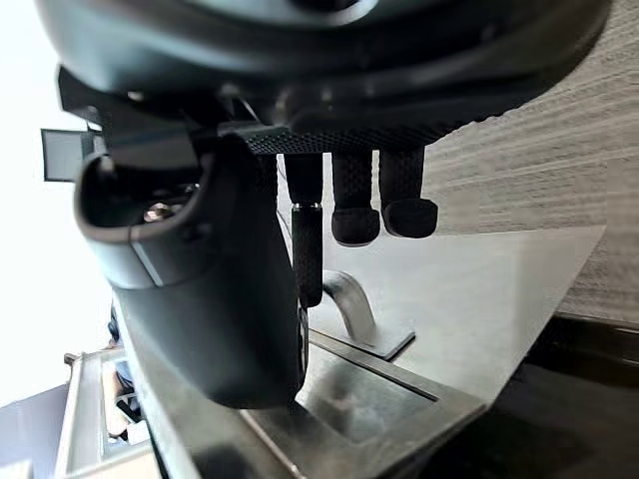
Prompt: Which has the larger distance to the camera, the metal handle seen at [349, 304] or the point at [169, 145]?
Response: The metal handle seen at [349, 304].

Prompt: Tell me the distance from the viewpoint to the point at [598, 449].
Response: 15.1 centimeters.

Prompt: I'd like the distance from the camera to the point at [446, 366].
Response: 13.5 centimeters.

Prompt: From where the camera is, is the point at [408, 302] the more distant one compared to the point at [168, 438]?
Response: Yes.

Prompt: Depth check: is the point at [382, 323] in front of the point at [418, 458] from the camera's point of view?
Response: No.

